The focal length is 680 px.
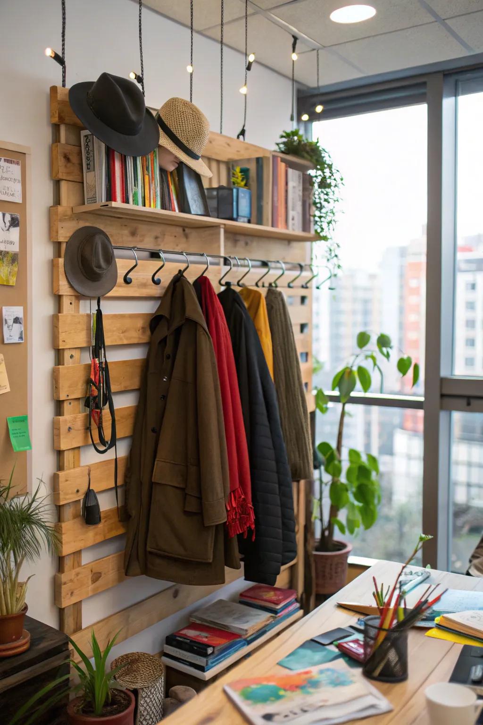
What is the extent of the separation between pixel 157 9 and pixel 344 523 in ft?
9.50

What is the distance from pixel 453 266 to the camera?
367 centimetres

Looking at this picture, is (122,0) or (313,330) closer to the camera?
(122,0)

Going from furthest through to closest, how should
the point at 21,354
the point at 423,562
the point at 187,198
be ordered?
1. the point at 423,562
2. the point at 187,198
3. the point at 21,354

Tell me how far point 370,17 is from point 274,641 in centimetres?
246

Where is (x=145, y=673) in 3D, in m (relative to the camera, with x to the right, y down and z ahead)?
(-0.34, 1.10, 2.43)

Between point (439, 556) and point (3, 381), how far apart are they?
2560 mm

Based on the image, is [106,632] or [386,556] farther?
[386,556]

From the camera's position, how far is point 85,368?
2395mm

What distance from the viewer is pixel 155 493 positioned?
2.50m

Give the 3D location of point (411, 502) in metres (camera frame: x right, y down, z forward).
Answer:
(0.95, 0.78, 3.83)

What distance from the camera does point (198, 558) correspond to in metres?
2.48

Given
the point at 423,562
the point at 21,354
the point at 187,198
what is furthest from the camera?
the point at 423,562

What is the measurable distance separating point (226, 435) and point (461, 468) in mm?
1677

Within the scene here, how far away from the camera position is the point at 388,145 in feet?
12.7

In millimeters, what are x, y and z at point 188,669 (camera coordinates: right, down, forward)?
(-205, 1186, 2645)

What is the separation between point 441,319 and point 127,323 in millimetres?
1831

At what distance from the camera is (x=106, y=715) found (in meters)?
2.14

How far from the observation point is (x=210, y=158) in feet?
9.99

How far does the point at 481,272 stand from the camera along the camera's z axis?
11.8 feet

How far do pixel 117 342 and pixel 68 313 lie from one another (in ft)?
0.80

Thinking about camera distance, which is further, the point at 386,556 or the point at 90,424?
the point at 386,556

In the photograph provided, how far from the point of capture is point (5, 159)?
215 cm
